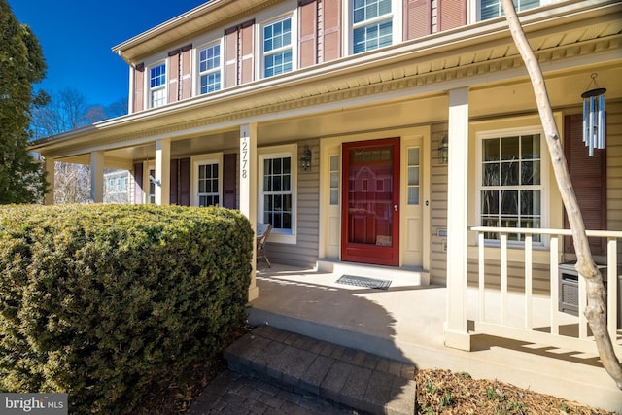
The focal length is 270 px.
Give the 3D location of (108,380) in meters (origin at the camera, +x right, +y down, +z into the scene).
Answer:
(-1.28, 1.09, 1.68)

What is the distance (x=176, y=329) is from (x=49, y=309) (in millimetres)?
736

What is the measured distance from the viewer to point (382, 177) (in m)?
4.39

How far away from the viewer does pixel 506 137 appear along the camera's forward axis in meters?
3.61

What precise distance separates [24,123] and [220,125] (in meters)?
4.37

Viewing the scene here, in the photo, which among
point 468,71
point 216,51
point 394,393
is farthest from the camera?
point 216,51

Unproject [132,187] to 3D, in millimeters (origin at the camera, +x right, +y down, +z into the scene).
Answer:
(-5214, -597, 7781)

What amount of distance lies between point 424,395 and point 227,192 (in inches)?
199

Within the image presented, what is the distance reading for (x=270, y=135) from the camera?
4.83m

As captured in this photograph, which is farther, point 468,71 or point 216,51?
point 216,51

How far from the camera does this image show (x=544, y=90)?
1725mm

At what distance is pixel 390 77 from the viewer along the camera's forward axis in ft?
8.50

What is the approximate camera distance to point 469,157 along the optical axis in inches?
147

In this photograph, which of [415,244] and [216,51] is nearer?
[415,244]

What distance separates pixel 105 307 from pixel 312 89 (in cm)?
263

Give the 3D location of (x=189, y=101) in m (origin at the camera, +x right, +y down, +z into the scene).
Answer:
(-1.70, -1.48, 3.71)

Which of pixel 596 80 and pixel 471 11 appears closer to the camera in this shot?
pixel 596 80

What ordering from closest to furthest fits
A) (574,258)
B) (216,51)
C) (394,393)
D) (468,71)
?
(394,393) < (468,71) < (574,258) < (216,51)

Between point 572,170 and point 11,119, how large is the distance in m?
8.73

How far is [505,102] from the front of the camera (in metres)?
3.15

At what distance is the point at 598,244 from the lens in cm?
304

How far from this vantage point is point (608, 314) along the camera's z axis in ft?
6.27

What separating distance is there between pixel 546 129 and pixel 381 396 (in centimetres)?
214
